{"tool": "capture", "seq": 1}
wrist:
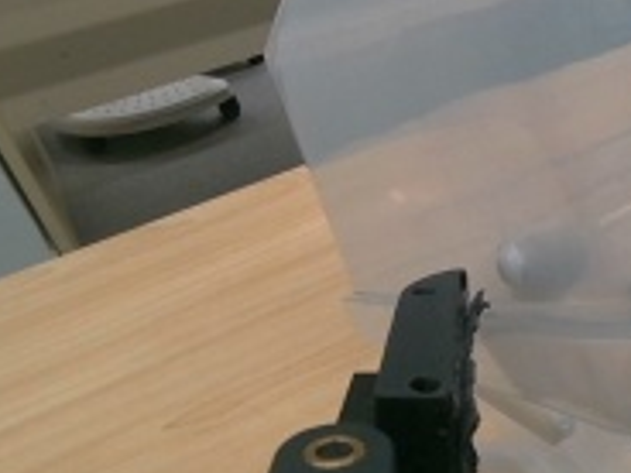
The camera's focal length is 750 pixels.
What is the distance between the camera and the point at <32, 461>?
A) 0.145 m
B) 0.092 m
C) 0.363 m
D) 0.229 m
C) 0.363 m
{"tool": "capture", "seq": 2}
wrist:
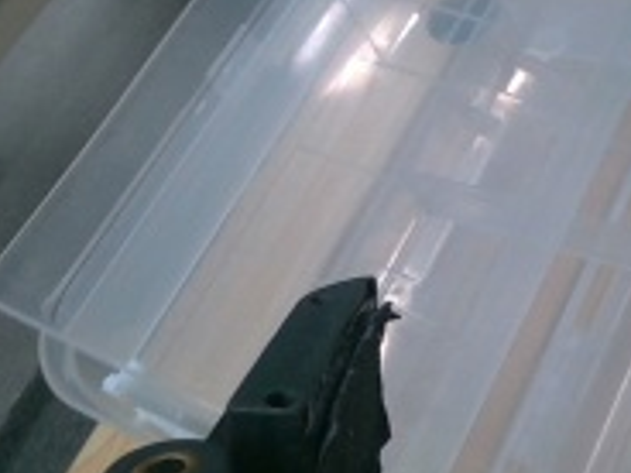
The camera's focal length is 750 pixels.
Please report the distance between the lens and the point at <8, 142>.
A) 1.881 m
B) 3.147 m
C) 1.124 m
A) 1.881 m
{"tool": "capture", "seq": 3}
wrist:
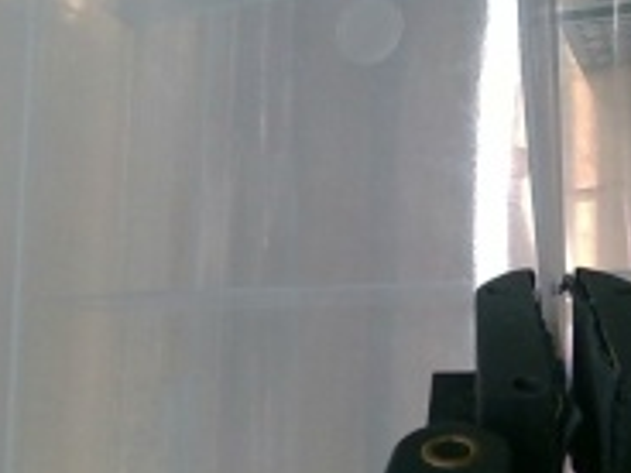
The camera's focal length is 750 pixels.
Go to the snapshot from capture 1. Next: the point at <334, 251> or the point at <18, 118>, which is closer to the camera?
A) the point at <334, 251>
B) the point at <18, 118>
A) the point at <334, 251>
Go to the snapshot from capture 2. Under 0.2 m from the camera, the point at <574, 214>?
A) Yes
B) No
B) No
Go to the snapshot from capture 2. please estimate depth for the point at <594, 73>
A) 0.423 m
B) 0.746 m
A) 0.423 m
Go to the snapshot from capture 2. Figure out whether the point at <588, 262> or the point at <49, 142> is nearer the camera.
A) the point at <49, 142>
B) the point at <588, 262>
B) the point at <588, 262>
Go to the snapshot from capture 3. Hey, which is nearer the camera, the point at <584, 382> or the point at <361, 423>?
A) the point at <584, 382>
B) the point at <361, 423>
A) the point at <584, 382>
